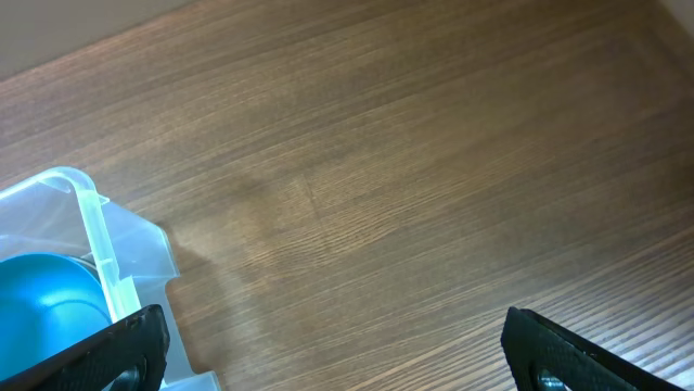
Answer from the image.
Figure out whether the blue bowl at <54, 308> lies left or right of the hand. left
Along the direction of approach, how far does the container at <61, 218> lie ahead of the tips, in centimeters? approximately 19.9 centimeters
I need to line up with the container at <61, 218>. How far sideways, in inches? left: 10.0 inches
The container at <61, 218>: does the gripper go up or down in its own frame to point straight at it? down
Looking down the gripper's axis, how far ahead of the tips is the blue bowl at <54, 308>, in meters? approximately 0.201 meters
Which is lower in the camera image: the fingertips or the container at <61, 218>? the fingertips
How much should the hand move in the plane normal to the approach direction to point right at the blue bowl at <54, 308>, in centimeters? left: 29.6 centimeters / down: 18.3 centimeters
